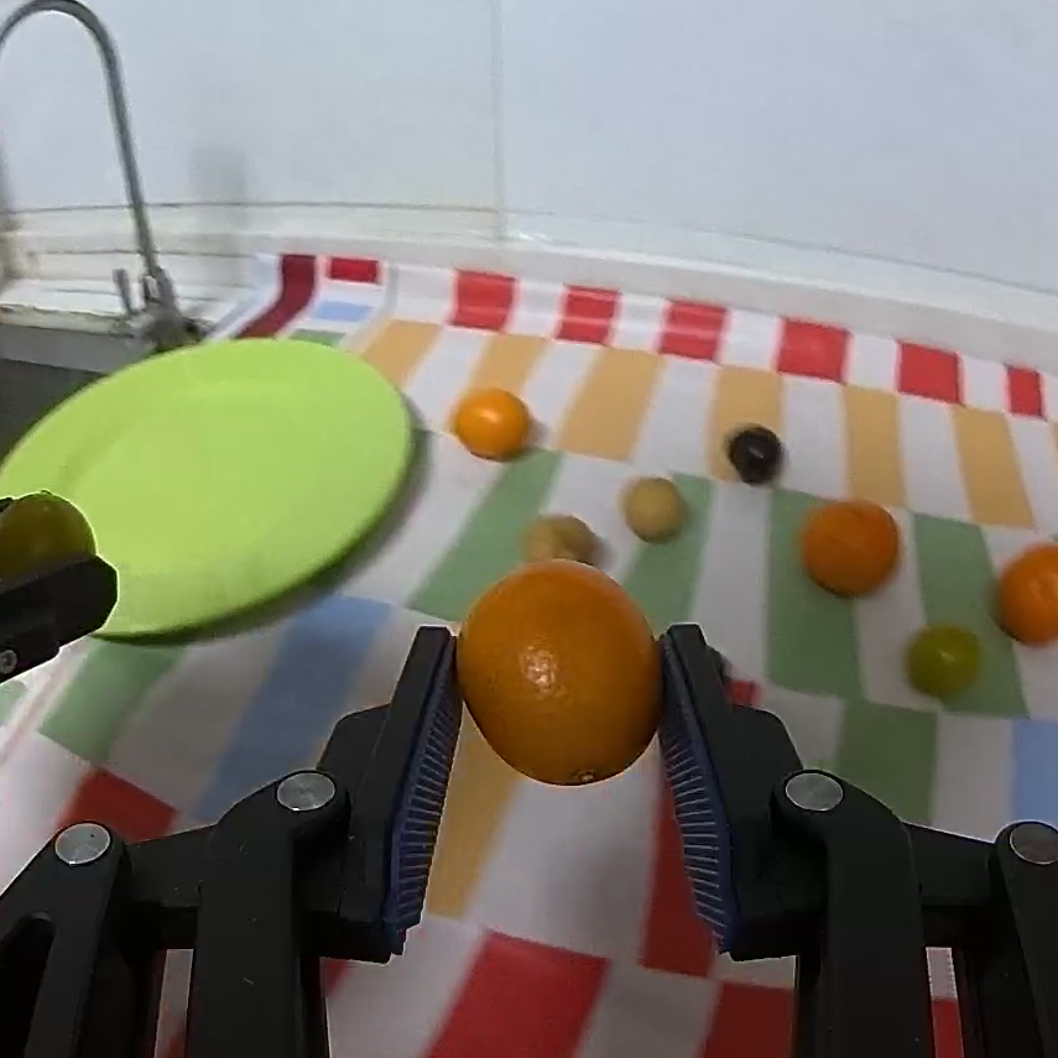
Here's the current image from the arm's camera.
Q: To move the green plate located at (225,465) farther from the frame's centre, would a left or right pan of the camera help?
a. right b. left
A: a
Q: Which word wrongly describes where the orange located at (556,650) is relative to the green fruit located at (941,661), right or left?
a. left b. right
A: b
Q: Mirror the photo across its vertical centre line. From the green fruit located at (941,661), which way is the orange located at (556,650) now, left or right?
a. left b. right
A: b
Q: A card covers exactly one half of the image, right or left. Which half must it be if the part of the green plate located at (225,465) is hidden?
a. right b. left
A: b
